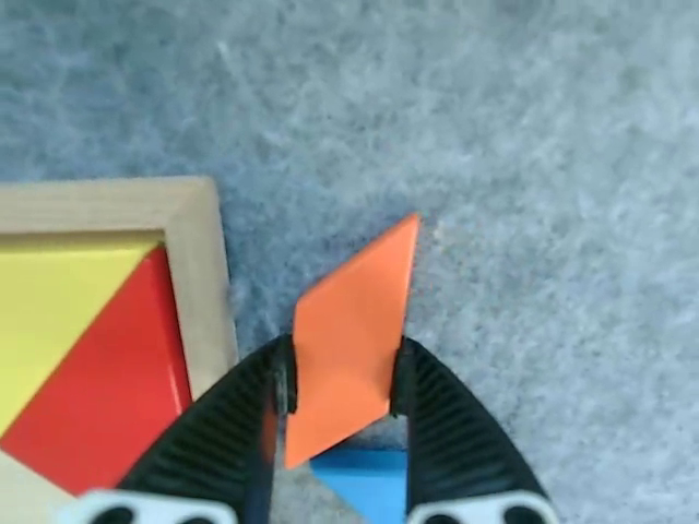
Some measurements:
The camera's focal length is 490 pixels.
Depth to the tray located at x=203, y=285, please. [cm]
Maybe 10.8 cm.
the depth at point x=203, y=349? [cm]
Maybe 11.4 cm.
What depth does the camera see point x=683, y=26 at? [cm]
It's roughly 9.7 cm from the lens.
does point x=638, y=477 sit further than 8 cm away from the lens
Yes.
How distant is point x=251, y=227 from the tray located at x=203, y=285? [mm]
approx 17 mm
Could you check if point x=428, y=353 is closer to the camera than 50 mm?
No.
